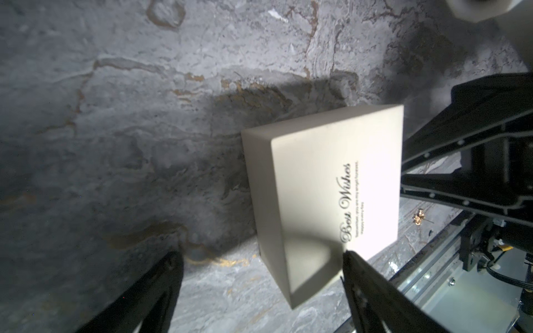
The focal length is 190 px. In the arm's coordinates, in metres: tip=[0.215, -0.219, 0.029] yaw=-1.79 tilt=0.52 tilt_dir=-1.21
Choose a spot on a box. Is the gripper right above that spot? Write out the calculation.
Box: pixel (324, 161)
Spot straight below the gripper: (248, 240)
Error right in the image ≈ 0.022 m
Error up in the image ≈ 0.051 m
Image right, in the arm's axes = (cos(yaw), sin(yaw)) = (cos(-1.79), sin(-1.79)) = (-0.217, -0.976)
Image up, in the arm's axes = (-sin(yaw), cos(yaw)) = (0.976, -0.217)
Move = error right × image right + error up × image up = 0.022 × (-0.217, -0.976) + 0.051 × (0.976, -0.217) = (0.045, -0.033) m
Goal = tip + move = (0.215, -0.219) + (0.045, -0.033) = (0.260, -0.252) m
Length of the move = √(0.045² + (-0.033)²) = 0.056 m
Lined up (within 0.02 m)? 0.056 ≥ 0.02, so no
